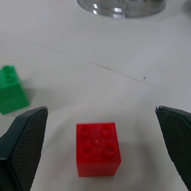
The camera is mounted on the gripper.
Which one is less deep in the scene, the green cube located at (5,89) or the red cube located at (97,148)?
The red cube.
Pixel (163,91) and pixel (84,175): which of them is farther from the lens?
Pixel (163,91).
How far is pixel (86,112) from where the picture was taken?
170 millimetres.
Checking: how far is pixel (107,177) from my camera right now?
128 millimetres.
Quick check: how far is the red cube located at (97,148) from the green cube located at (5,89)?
106 millimetres.
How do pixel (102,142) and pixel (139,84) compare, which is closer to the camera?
Pixel (102,142).
